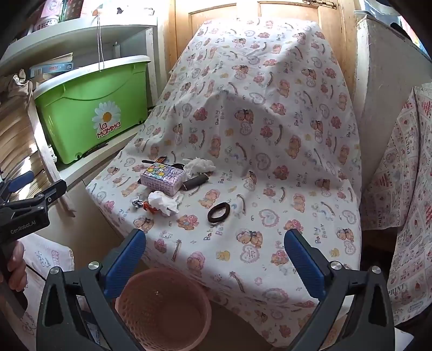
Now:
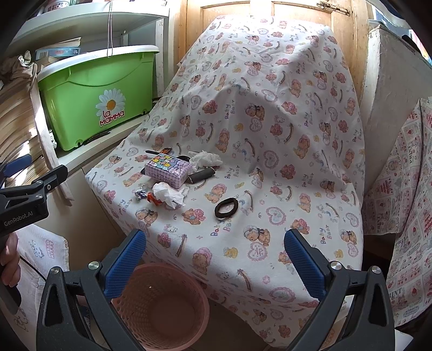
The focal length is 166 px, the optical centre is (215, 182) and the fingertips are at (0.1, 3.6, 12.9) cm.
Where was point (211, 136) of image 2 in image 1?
[203, 142]
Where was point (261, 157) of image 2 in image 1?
[253, 160]
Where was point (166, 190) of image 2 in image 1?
[160, 198]
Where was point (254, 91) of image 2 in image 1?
[242, 95]
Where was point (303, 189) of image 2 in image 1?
[298, 189]
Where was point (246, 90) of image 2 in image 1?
[234, 94]
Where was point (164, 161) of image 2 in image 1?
[158, 171]
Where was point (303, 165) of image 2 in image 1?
[296, 165]
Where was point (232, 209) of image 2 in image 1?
[224, 214]
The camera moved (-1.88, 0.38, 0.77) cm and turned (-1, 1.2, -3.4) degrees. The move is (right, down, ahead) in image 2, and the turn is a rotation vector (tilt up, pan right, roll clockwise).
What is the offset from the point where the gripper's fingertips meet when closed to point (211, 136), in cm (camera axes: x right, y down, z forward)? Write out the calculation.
Same point in image 1: (203, 142)
Lens distortion: small
With the camera's turn undone = (203, 142) rotated by (1, -1.2, 3.4) degrees = (202, 138)
Disparity in x = 202 - 211 = -9 px, too small to triangulate
Estimated depth ≈ 34.6 cm
Right of the camera ≈ -0.9 cm
Down from the camera ≈ -9.8 cm
From the fingertips = (right, down, depth) - fingertips = (-0.9, -9.8, 34.6) - (0.1, 3.6, 12.9) = (-1.0, -13.4, 21.7) cm
Would closing now pinch that exact spot? no
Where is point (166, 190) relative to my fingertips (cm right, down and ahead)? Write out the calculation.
Same point in image 1: (160, 198)
Lens distortion: small
With the camera's turn undone = (160, 198) rotated by (1, -1.2, 3.4) degrees = (155, 192)
Disparity in x = 155 - 166 = -11 px
Pixels from centre = 155 - 215 = -60 px
Depth = (focal length * move right - pixels from centre * move ahead) / disparity = (166 * (-1.88) - (-60) * 0.77) / (-11) = (-312.08 - (-46.2)) / (-11) = -265.88 / (-11) = 24.2 cm
Right of the camera ≈ -7.3 cm
Down from the camera ≈ 1.2 cm
From the fingertips = (right, down, depth) - fingertips = (-7.3, 1.2, 24.2) - (0.1, 3.6, 12.9) = (-7.4, -2.4, 11.3) cm
Would closing now pinch that exact spot? no
